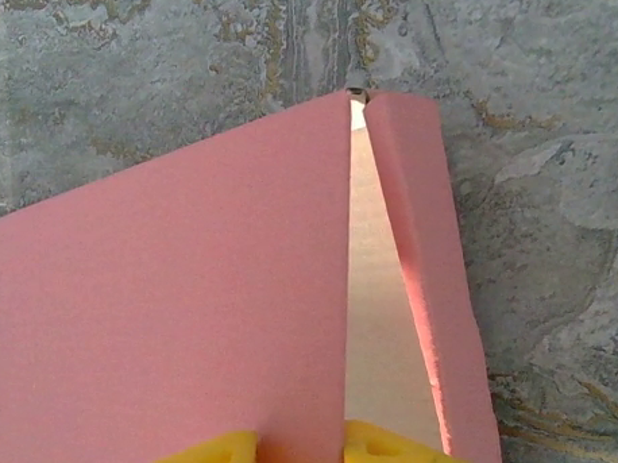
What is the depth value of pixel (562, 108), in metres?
0.110 metres
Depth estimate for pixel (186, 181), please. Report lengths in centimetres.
11.8 centimetres
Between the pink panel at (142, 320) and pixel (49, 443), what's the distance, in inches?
2.2 inches
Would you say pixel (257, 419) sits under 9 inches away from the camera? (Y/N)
Y
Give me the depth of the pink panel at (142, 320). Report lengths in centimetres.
12.0 centimetres
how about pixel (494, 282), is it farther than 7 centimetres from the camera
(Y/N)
Y
